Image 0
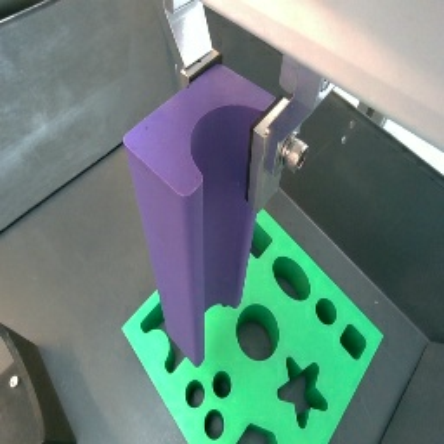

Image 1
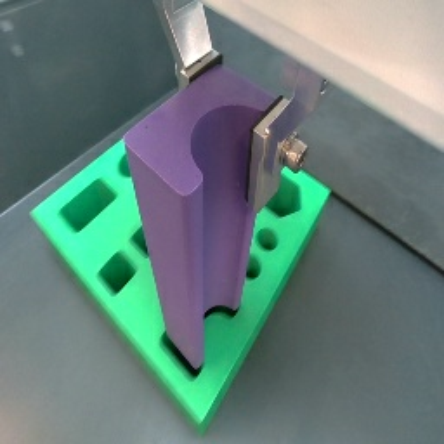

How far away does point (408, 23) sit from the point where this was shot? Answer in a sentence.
In this image, the depth of point (408, 23) is roughly 0.059 m.

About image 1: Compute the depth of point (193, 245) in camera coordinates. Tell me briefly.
Point (193, 245) lies at roughly 0.119 m from the camera.

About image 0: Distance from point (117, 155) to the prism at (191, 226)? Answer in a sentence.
The real-world distance between the prism at (191, 226) and point (117, 155) is approximately 0.454 m.

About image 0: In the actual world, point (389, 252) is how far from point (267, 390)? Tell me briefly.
As the crow flies, point (389, 252) to point (267, 390) is 0.230 m.

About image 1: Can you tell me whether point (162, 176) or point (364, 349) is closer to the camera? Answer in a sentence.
Comparing how far point (162, 176) and point (364, 349) are from the camera, the nearer is point (162, 176).

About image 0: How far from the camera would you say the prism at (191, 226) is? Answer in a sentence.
The estimated depth of the prism at (191, 226) from the camera is 0.114 m.

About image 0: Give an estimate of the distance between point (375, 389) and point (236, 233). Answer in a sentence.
Measured point to point, point (375, 389) and point (236, 233) are 0.308 m apart.

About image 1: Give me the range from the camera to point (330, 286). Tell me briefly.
Judging by eye, point (330, 286) is 0.308 m from the camera.

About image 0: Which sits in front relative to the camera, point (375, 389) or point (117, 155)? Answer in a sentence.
Of point (375, 389) and point (117, 155), nearest the camera position is point (375, 389).

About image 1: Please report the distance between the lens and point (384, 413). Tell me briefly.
The camera depth at point (384, 413) is 0.246 m.

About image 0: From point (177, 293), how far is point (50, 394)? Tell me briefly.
The distance from point (177, 293) to point (50, 394) is 0.283 m.

